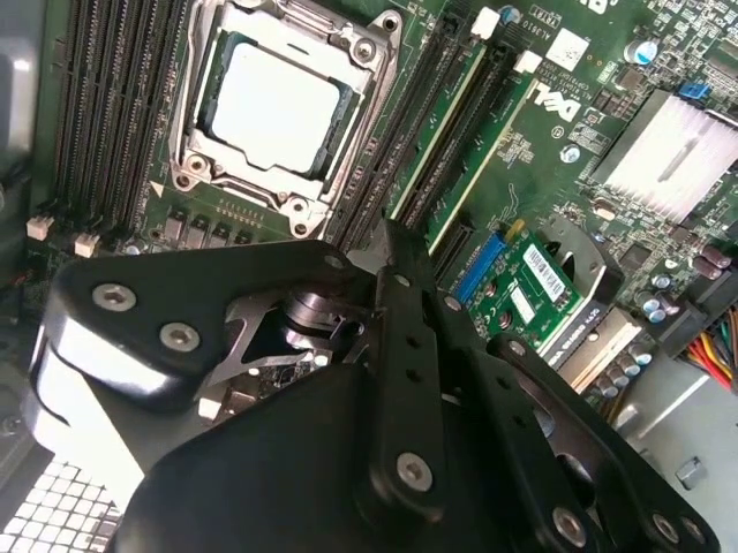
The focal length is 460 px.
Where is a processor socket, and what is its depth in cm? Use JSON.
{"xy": [288, 83], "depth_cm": 17.6}
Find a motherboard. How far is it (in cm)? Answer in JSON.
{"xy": [551, 137], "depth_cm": 19.4}
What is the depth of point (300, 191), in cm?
19.9
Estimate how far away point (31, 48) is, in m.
0.172
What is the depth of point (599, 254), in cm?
15.6
